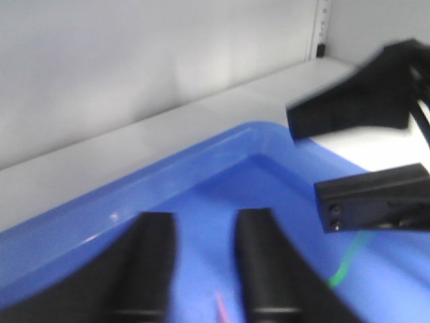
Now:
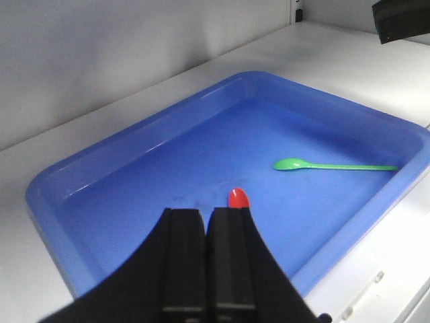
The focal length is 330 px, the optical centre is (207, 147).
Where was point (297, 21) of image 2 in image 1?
[317, 56]
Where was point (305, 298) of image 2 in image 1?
out of view
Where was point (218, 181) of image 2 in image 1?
[206, 291]
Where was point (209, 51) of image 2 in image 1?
[214, 83]
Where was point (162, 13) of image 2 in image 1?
[160, 37]
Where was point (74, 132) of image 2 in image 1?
[29, 178]
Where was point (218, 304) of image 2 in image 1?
on the gripper
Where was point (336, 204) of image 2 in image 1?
out of view
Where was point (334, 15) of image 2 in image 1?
[362, 54]
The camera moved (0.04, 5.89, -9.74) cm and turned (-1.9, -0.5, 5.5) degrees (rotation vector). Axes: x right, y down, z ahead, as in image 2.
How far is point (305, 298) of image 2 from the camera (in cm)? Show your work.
Match in image 1: out of view, so can't triangulate
Depth ≈ 23.4 cm
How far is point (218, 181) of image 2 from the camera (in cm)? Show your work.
Match in image 1: (206, 291)
Lens distortion: small
With the camera's turn undone = (206, 291) rotated by (1.9, 0.5, -5.5) degrees = (222, 278)
Disparity in y = 278 − 181 = 97 px
Pixels from centre = 278 − 147 = 131 px
Depth = (focal length × move down − pixels from centre × move ahead) / disparity = (330 × 5.89 − 131 × (-9.74)) / 97 = (1943.7 − (-1275.94)) / 97 = 3219.64 / 97 = 33.2 cm
